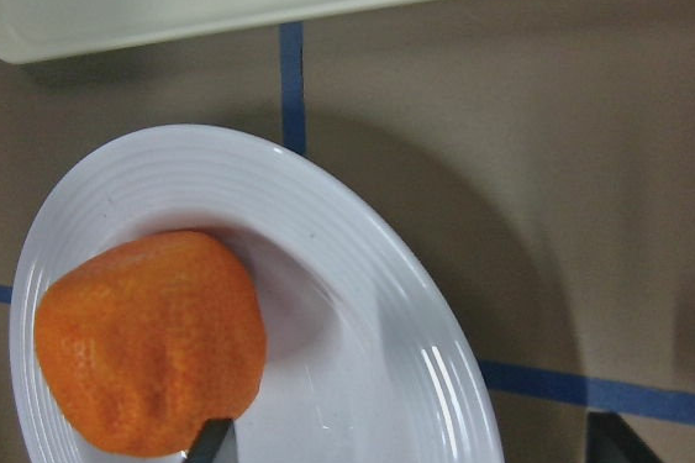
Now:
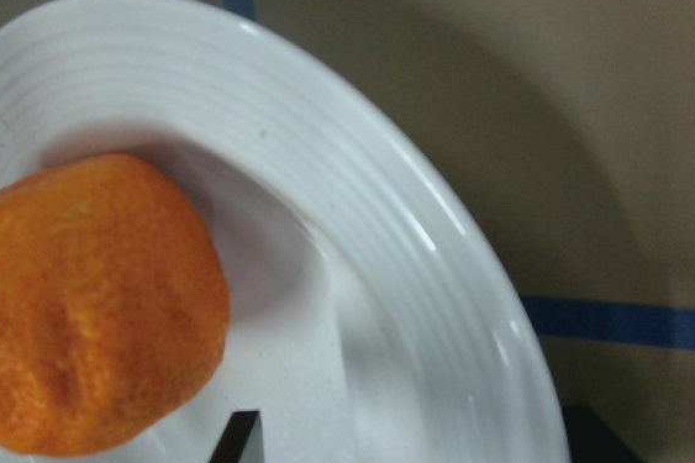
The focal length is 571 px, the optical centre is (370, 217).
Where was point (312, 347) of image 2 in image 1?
[325, 388]
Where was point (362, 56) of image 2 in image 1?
[381, 179]
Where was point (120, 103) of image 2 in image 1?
[203, 197]
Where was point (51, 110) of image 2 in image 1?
[147, 195]
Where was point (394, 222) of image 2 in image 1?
[396, 304]
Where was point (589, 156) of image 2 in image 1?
[533, 266]
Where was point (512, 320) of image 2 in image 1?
[472, 378]
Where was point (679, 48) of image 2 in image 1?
[593, 203]
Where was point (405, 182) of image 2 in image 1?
[406, 278]
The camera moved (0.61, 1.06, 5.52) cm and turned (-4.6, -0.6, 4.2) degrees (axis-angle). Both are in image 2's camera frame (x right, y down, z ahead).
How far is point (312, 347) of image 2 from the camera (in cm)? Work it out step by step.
In image 1: (325, 388)
Lens distortion: small
Without the rotation = (325, 388) rotated by (4.6, 0.6, -4.2) degrees = (343, 342)
Parallax in x = 343 - 312 = 31 px
Pixels from centre = 343 - 370 = -27 px
Depth = (focal length * move right - pixels from centre * move ahead) / parallax = (571 * 0.61 - (-27) * 5.52) / 31 = (348.31 - (-149.04)) / 31 = 497.35 / 31 = 16.0 cm
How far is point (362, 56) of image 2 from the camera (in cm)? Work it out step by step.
In image 1: (381, 179)
Lens distortion: small
Without the rotation = (381, 179) rotated by (4.6, 0.6, -4.2) degrees = (383, 132)
Parallax in y = 132 - 56 = 76 px
Pixels from centre = 132 - 217 = -85 px
Depth = (focal length * move down - pixels from centre * move ahead) / parallax = (571 * 1.06 - (-85) * 5.52) / 76 = (605.26 - (-469.2)) / 76 = 1074.46 / 76 = 14.1 cm
